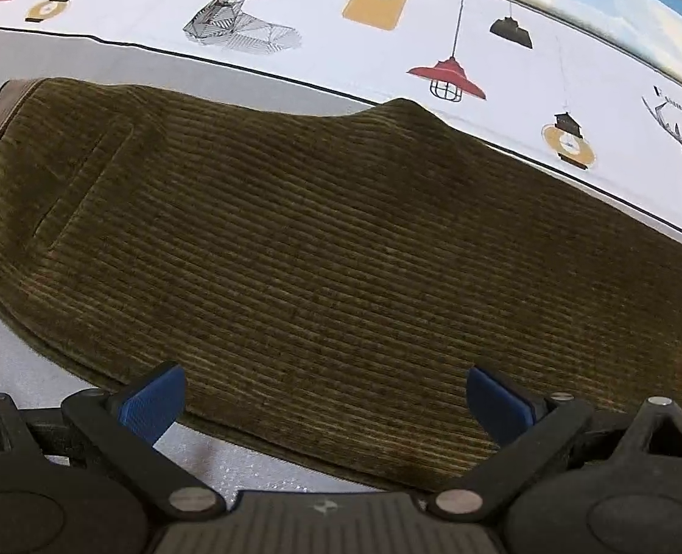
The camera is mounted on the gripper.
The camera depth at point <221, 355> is 24.9 centimeters.
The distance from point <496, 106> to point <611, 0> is 52.5 centimeters.
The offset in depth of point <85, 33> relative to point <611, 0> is -22.4 centimeters.
